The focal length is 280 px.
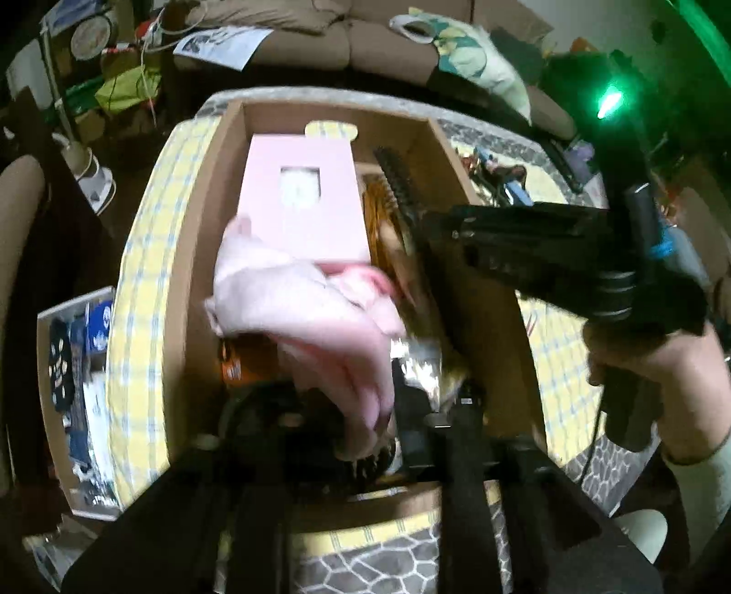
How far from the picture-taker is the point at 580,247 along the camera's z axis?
78 mm

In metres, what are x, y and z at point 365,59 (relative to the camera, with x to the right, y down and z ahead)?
(0.007, -0.776, 0.689)

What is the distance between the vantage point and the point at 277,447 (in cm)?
7.3

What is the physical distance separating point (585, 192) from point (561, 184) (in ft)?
0.305

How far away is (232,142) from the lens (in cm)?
21.5

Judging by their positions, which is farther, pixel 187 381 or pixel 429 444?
pixel 187 381

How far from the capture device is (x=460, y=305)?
242 mm

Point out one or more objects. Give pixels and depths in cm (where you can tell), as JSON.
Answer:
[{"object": "pink window-lid box", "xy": [302, 206]}, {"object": "crumpled pink cloth", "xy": [315, 320]}, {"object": "cardboard box", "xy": [206, 256], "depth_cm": 16.7}]

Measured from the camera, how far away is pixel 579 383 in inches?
11.37

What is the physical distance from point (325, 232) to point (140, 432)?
9.38 inches

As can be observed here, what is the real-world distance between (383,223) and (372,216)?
2.4 centimetres

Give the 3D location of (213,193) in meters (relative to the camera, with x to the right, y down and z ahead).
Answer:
(-0.113, -0.076, 0.181)

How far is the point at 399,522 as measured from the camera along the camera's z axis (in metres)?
0.181

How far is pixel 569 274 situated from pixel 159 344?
278mm

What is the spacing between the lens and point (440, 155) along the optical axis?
0.856 feet

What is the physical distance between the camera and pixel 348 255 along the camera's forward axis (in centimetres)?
22.6

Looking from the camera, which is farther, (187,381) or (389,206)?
(389,206)

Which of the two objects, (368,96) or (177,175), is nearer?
(177,175)
